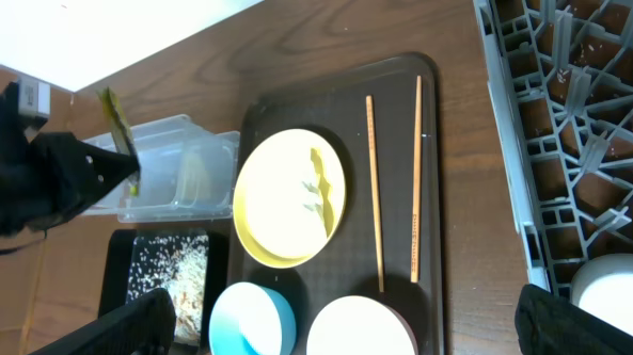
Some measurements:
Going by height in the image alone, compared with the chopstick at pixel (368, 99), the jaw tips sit lower.
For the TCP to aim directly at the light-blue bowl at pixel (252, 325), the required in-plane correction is 11.5 centimetres left and 27.9 centimetres down.
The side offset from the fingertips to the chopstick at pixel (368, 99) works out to 3.6 centimetres right.
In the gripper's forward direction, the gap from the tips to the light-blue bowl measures 26.6 centimetres.
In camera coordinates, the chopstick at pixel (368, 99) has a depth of 43.9 centimetres.
